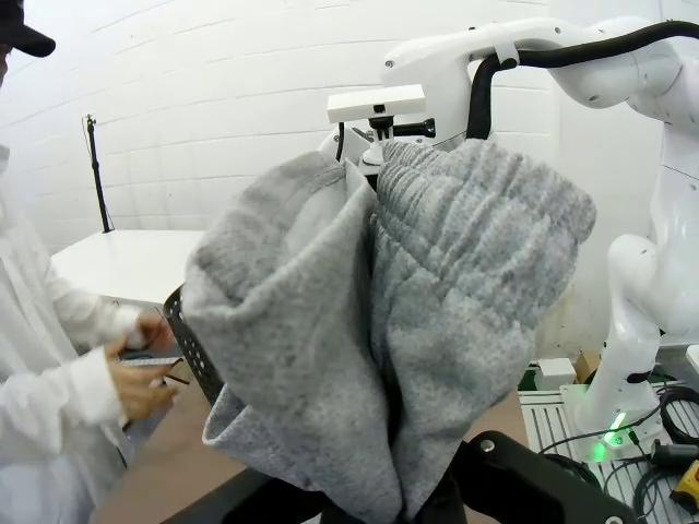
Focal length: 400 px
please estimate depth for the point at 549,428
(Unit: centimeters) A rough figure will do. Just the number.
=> 70
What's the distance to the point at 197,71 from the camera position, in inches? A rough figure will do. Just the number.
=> 65
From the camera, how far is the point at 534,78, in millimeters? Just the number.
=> 1390
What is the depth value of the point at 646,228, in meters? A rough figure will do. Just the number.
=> 1.48
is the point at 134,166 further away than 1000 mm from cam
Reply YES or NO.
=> YES
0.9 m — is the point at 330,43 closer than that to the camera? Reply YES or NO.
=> NO
